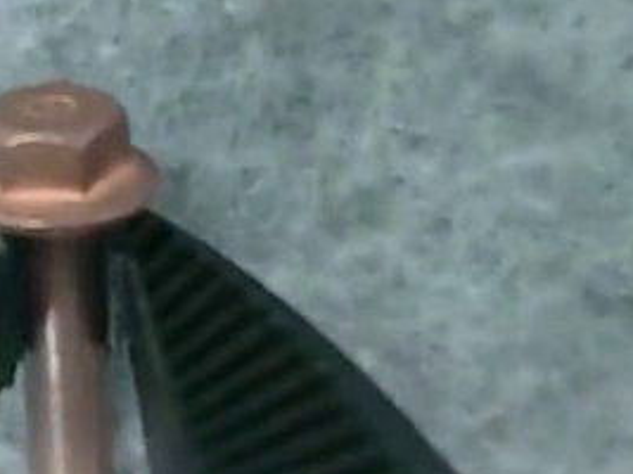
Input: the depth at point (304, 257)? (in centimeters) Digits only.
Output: 12.7
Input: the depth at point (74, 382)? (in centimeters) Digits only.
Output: 12.1
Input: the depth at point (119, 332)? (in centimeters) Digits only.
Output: 12.4
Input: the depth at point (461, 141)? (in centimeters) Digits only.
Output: 12.7
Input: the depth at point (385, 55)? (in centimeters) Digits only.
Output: 12.3
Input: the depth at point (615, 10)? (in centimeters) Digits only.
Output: 12.6
